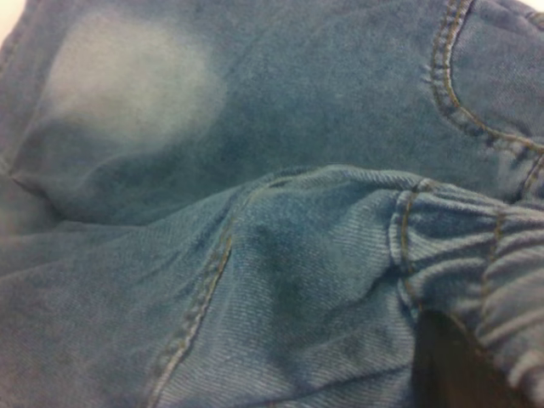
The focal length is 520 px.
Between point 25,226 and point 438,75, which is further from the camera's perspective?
point 25,226

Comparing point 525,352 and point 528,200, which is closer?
point 525,352

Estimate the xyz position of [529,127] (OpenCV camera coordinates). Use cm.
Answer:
(12.4, -3.9, 24.7)

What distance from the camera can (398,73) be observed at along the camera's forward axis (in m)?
0.29

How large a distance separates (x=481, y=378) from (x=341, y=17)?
0.806ft

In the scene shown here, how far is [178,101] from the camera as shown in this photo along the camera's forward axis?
0.34 meters

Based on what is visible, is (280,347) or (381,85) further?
(381,85)

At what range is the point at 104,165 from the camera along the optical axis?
34.6 cm

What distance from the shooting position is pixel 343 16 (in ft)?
1.01

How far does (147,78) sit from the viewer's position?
36.1 cm

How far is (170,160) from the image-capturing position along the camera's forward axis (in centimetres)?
33.4

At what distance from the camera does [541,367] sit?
0.10 meters

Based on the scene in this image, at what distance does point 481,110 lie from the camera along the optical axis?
10.19 inches

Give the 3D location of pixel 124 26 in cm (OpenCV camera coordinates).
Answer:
(-10.5, -13.4, 38.3)

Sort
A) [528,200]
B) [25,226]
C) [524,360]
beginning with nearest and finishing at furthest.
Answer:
[524,360] → [528,200] → [25,226]

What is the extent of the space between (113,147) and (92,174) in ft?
0.08

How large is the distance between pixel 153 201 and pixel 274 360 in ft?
0.59

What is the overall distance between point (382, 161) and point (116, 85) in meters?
0.20

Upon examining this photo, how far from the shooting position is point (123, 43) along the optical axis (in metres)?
0.38

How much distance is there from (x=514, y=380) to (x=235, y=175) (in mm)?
234

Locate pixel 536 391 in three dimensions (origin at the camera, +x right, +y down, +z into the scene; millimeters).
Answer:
(50, 34, 96)

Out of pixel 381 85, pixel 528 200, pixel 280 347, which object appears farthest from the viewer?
pixel 381 85

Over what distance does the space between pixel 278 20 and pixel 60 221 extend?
195 millimetres
